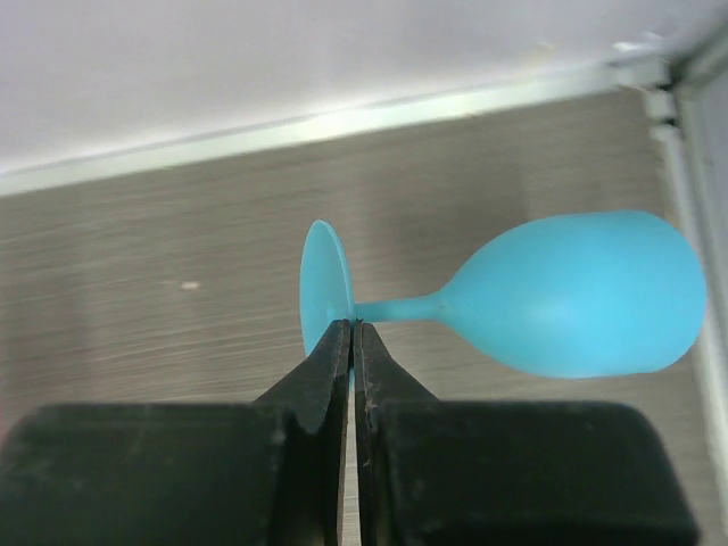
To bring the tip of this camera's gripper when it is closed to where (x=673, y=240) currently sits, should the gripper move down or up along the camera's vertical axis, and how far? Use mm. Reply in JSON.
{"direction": "up", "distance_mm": 34}

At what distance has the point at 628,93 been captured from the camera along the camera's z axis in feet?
1.173

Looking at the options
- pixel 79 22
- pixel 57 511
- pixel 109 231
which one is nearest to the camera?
pixel 57 511

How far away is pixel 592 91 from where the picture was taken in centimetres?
36.3

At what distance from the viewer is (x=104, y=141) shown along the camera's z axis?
0.379 meters

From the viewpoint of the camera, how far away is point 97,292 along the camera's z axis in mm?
393

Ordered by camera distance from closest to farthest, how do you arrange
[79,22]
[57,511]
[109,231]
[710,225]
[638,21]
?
[57,511] → [79,22] → [638,21] → [710,225] → [109,231]

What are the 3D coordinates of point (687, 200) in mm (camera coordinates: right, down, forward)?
(261, -61, 350)

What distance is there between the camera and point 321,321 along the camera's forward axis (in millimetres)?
182

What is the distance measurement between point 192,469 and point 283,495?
11 mm

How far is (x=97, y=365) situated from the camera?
38.8cm

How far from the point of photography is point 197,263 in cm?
38.5

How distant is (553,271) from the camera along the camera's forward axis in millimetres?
180

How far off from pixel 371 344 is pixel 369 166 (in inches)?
10.99

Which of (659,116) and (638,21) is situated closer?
(638,21)

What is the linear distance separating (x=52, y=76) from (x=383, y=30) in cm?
21.7

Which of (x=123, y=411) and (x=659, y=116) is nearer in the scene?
(x=123, y=411)

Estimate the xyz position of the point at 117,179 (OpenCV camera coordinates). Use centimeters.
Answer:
(-21.6, -8.9, 40.0)

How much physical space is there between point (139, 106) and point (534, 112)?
311mm

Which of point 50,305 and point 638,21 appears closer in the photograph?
point 638,21

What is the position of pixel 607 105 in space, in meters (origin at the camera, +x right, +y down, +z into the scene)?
(0.203, -0.140, 0.358)

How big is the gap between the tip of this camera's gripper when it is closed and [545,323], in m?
0.082

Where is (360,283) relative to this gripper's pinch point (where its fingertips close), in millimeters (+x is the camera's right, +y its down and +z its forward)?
(4, -13, 220)

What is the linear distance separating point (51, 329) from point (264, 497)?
0.452 m

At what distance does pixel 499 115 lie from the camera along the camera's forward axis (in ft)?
1.204

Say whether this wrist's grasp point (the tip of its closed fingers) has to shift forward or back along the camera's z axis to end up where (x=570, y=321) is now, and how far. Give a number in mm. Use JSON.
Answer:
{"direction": "forward", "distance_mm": 27}

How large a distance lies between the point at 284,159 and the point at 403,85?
0.378ft
